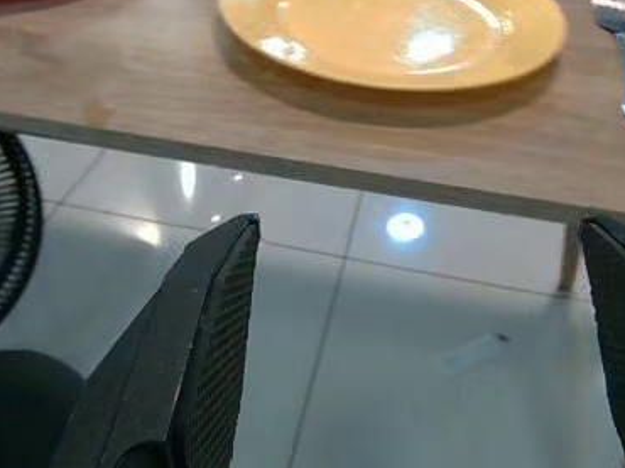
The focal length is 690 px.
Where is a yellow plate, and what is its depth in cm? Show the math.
Location: (370, 12)
Edges: (218, 1), (565, 26)
Apparent span = √((565 − 218)² + (26 − 1)²) = 348 px
Real span ≈ 20.2 cm
Distance from the camera = focal length × real span / apparent span = 690 × 20.2 / 348 = 40.1 cm
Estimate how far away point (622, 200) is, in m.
0.302
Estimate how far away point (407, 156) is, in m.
0.320
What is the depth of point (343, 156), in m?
0.315
